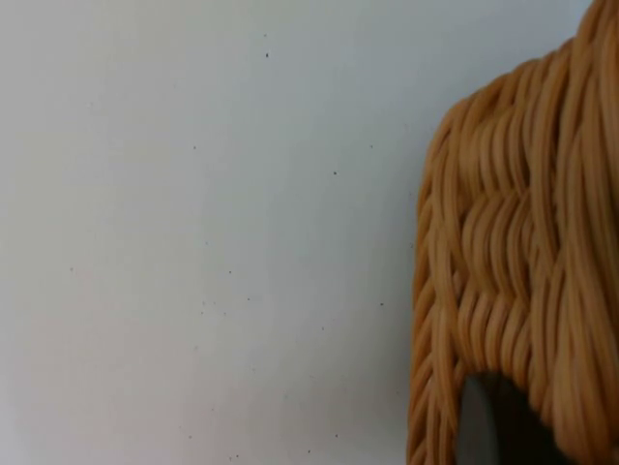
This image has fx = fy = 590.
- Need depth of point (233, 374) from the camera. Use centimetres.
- 20.1cm
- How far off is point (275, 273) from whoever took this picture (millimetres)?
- 206mm
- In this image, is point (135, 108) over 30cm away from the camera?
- Nope
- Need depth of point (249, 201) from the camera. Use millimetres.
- 202mm
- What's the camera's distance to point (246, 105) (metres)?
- 0.202m
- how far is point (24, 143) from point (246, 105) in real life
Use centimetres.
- 7.1cm
